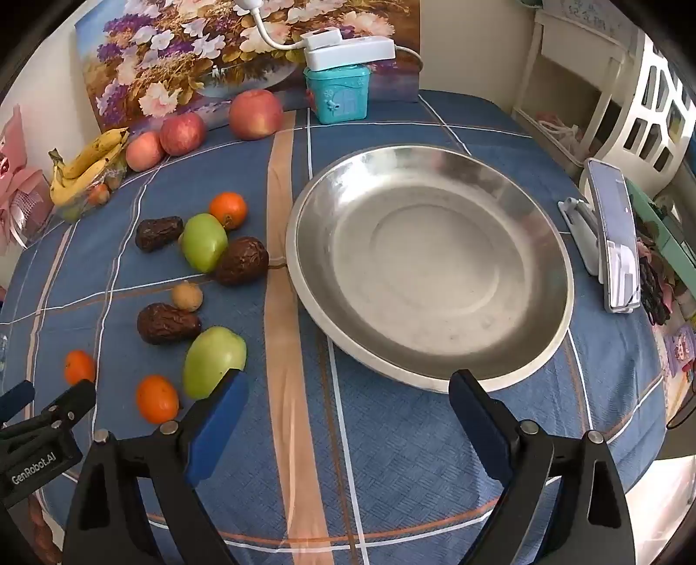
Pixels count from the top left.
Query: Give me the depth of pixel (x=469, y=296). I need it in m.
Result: 0.191m
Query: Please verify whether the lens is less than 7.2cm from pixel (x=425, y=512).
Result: no
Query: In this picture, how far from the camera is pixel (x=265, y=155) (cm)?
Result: 27.4cm
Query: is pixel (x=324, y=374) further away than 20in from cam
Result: no
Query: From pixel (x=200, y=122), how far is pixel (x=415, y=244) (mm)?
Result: 362mm
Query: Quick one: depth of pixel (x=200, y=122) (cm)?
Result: 29.1cm
